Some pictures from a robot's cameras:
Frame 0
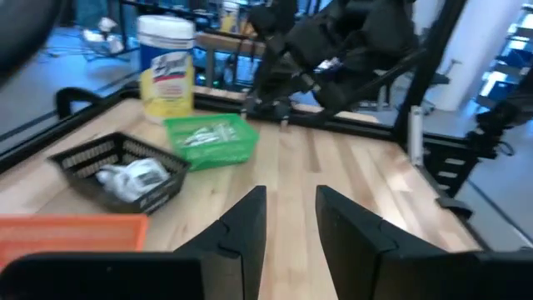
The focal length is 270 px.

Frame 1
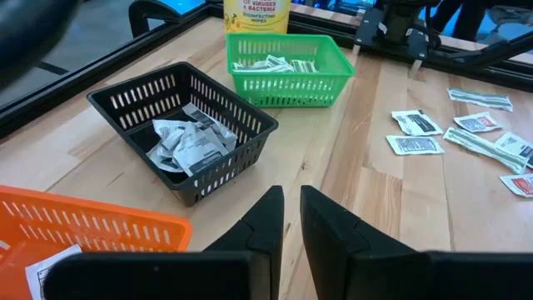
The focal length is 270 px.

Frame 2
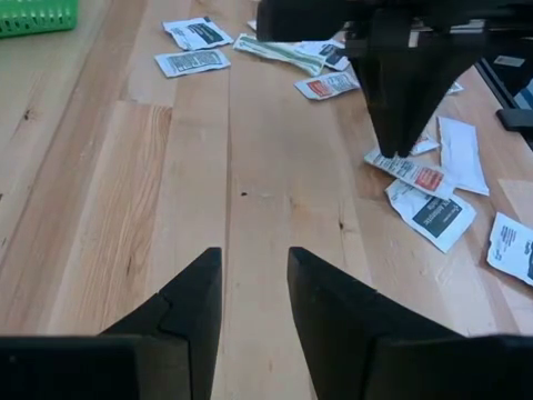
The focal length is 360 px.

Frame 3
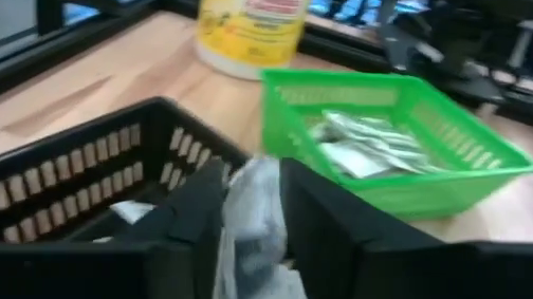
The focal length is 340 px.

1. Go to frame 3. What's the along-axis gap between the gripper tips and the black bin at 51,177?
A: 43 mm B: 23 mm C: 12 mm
A
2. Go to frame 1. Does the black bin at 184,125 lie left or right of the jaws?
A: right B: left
B
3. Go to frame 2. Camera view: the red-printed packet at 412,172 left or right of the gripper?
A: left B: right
B
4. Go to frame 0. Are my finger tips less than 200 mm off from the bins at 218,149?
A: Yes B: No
B
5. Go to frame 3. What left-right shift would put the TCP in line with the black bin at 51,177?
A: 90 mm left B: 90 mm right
A
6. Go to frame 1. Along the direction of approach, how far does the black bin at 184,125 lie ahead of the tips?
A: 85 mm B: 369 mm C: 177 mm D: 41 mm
C
